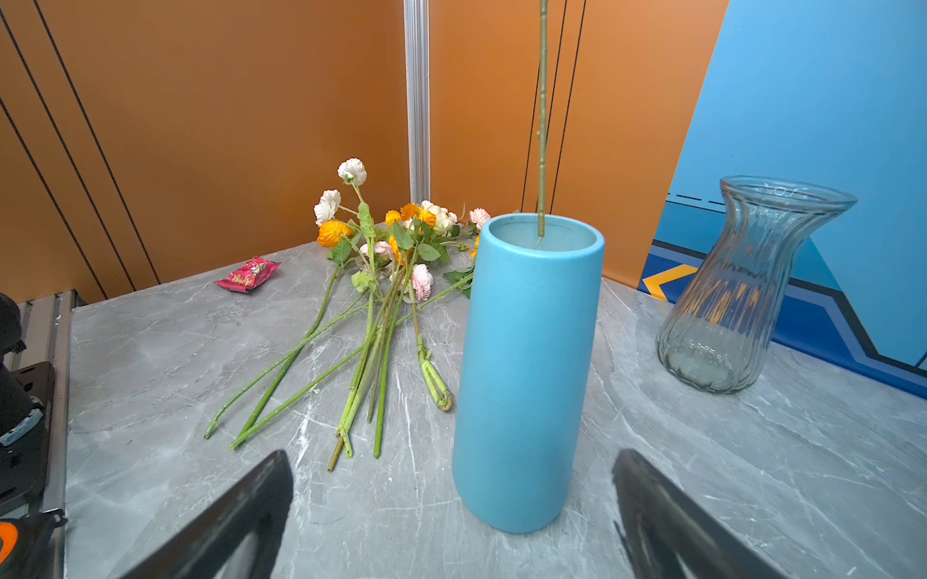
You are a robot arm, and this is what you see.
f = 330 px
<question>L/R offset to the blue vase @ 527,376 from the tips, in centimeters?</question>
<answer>Right: 4.6 centimeters</answer>
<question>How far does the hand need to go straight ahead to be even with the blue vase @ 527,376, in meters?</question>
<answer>Approximately 0.083 meters</answer>
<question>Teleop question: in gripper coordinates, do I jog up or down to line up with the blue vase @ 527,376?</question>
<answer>Down</answer>
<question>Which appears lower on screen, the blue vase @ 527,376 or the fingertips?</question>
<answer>The fingertips</answer>
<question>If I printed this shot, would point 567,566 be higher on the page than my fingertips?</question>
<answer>No</answer>
